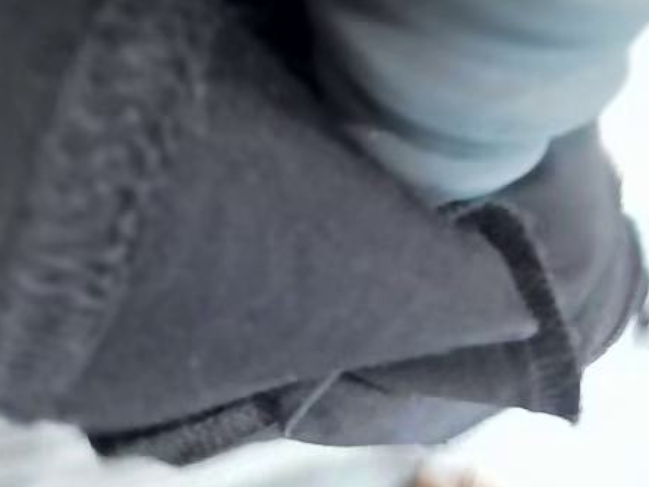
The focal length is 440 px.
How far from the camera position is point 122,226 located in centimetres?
5.8

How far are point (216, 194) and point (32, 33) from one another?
0.041 m

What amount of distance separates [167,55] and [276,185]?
3.4cm

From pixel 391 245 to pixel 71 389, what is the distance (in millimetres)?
75

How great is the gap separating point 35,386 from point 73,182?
52 millimetres

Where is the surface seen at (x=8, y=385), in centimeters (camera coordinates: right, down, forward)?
(-6.4, 2.8, 8.2)

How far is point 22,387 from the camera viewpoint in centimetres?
8.4

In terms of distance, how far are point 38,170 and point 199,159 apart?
1.11 inches

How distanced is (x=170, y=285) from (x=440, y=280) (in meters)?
0.047

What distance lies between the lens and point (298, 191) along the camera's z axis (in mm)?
92

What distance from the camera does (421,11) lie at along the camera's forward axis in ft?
0.265

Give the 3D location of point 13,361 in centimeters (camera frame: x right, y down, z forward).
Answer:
(-6.1, 2.3, 8.0)

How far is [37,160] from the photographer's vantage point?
0.235 ft

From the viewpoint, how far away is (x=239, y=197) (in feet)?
0.246

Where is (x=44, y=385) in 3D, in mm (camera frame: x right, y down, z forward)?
(-58, 29, 85)

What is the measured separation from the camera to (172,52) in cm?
6.1

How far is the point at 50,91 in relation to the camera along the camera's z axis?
72 mm

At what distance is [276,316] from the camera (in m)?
0.083
